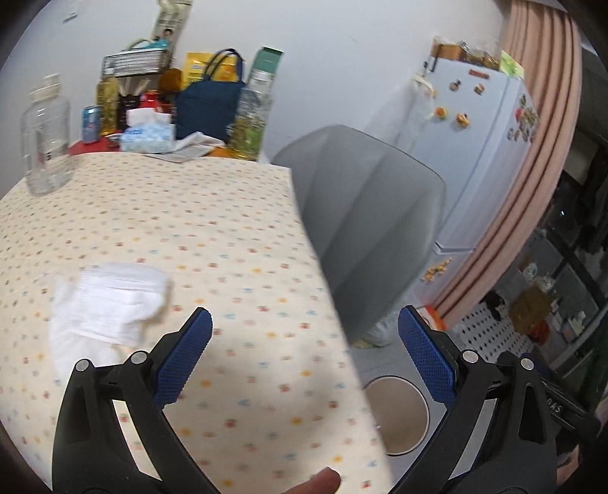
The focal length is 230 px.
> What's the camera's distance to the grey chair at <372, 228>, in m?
Estimated at 0.541 m.
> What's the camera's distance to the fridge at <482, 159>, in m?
Estimated at 0.676 m.
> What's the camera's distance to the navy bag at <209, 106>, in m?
Estimated at 0.511 m.
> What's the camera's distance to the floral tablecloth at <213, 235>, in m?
Estimated at 0.298 m.
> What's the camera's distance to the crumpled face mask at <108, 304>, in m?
Estimated at 0.141 m.
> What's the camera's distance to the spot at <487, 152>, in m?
Estimated at 0.649 m.
